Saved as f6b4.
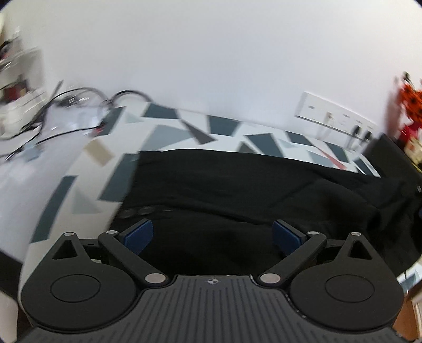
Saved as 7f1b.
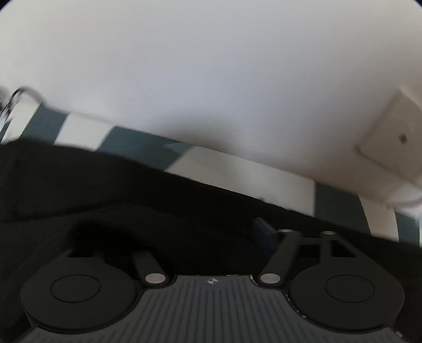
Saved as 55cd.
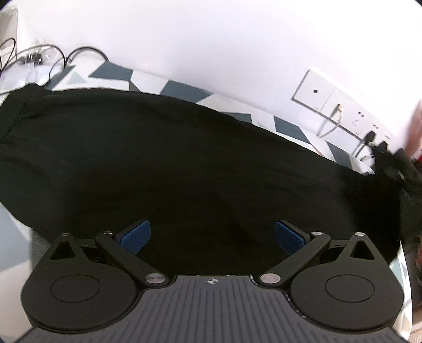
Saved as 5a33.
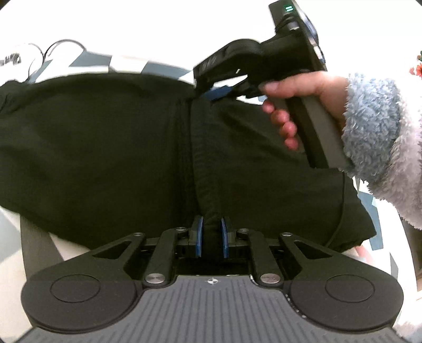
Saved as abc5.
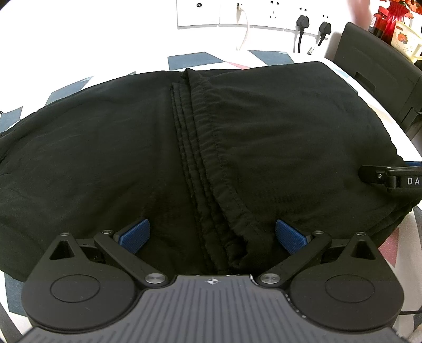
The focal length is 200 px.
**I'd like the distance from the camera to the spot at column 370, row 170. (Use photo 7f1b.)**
About 7.9 inches.

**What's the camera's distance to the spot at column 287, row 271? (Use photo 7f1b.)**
About 2.6 inches.

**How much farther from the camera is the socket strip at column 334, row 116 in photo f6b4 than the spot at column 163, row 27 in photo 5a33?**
10.3 inches.

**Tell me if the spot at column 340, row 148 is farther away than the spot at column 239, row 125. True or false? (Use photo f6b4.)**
True.

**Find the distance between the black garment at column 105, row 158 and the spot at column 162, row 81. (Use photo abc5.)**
About 5.7 inches.

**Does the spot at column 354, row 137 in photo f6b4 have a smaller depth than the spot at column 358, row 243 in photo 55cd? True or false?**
False.

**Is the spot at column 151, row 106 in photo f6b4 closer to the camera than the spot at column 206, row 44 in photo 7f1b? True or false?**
False.

